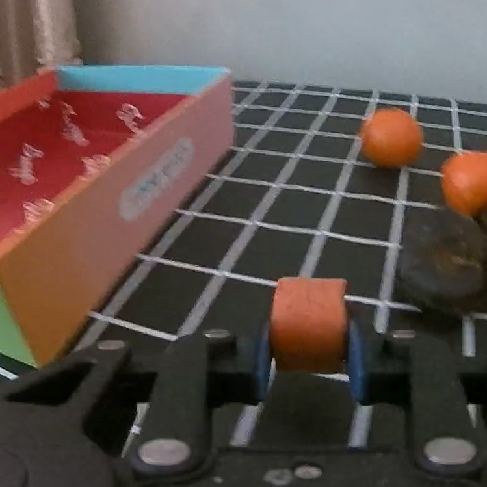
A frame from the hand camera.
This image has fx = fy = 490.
the mandarins is the destination; in depth from the camera, the colourful box @ <59, 277> goes farther
In this photo, the way the colourful box @ <59, 277> must go, left or right, to reach the mandarins is right.
Horizontal move in the image needed to bring the orange chunk to the colourful box @ <59, 277>: left.
toward the dark fruit @ <443, 261>, the camera-relative depth direction for the orange chunk: farther
Which way the dark fruit @ <443, 261> moves to reach the orange chunk, left or right in the image: left.
The answer for where the orange chunk is vertically in the image relative to the mandarins is down.
Looking at the image, the mandarins is positioned relative to the dark fruit @ <443, 261> in this vertical direction: up.
